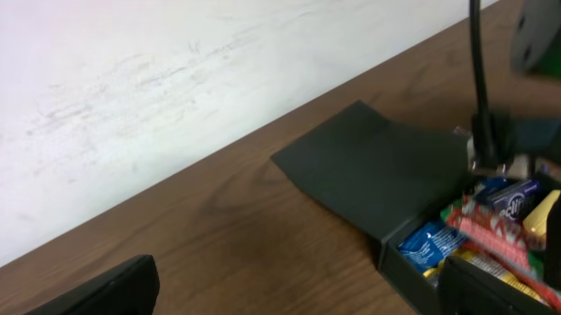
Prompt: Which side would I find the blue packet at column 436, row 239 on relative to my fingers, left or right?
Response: Right.

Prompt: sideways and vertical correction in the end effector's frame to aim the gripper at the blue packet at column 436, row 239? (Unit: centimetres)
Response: 15.8 cm to the right, 15.4 cm down.

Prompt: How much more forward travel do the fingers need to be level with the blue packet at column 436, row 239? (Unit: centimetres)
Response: Around 19.7 cm.

